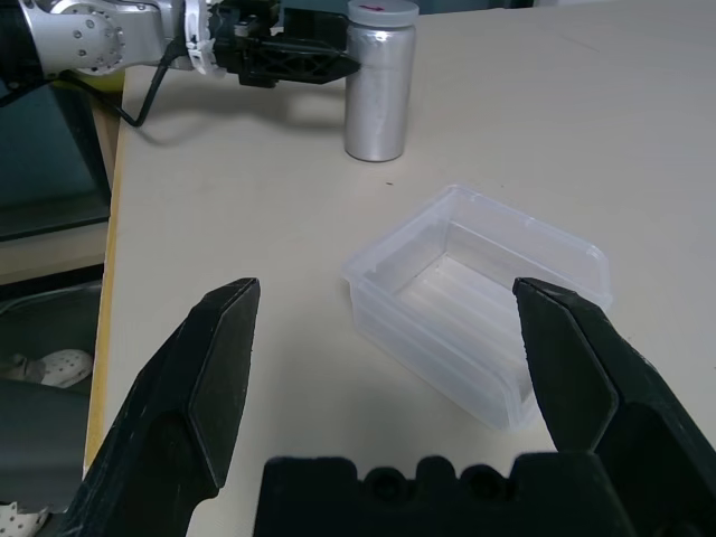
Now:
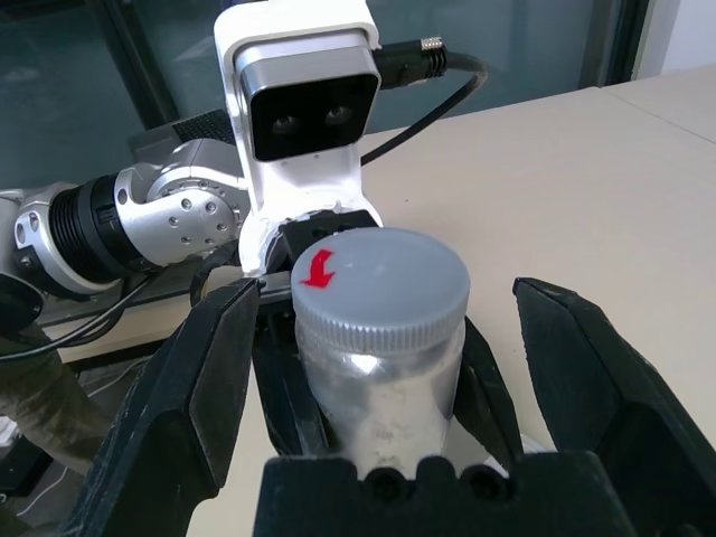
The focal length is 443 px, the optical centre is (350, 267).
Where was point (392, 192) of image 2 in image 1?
hidden
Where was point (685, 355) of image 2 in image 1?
[575, 173]
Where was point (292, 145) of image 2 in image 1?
out of view
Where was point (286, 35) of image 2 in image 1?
out of view
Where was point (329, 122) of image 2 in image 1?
out of view
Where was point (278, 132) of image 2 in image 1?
out of view
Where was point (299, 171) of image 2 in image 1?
out of view
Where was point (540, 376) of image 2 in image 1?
on the gripper
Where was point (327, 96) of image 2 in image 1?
out of view
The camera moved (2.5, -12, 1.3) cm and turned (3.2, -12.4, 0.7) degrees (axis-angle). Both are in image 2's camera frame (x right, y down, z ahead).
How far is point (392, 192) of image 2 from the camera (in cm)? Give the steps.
In image 1: hidden, so can't triangulate
Depth by eye ≈ 54.0 cm
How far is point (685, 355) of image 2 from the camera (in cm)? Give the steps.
In image 1: (575, 173)
Lens distortion: small
With the camera's turn undone = (575, 173) rotated by (-3.2, 12.4, -0.7) degrees = (708, 183)
Parallax in y = 183 - 355 = -172 px
Pixels from centre = 183 - 267 = -84 px
Depth = (focal length · move down - pixels from centre · move ahead) / parallax = (443 · (-12) - (-84) · 1.3) / (-172) = (-5316 - (-109.2)) / (-172) = -5206.8 / (-172) = 30.3 cm
